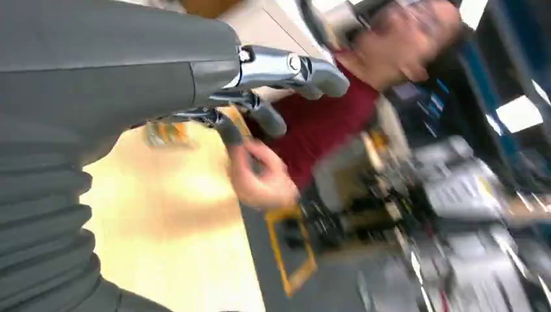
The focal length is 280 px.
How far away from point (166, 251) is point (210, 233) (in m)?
0.088

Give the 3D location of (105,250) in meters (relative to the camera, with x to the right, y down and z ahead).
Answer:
(-0.179, 0.095, 0.283)

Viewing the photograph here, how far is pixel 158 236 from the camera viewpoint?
1.128ft

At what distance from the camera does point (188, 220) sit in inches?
15.52

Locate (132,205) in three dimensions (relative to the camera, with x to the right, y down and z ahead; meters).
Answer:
(-0.174, 0.057, 0.327)

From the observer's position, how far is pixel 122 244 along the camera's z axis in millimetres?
300

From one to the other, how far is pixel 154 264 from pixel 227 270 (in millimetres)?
131

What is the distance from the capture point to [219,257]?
42.5 centimetres

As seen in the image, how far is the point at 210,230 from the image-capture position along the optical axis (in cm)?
42.5

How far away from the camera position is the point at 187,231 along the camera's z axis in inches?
15.17

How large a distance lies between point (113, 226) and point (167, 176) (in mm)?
104

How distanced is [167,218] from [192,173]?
0.288 ft

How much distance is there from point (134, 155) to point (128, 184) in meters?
0.040

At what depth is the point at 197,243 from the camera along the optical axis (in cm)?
39.5

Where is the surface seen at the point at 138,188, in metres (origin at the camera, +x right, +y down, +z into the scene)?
(-0.174, 0.038, 0.341)

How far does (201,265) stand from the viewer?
0.389 meters

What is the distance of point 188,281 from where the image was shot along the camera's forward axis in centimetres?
35.9
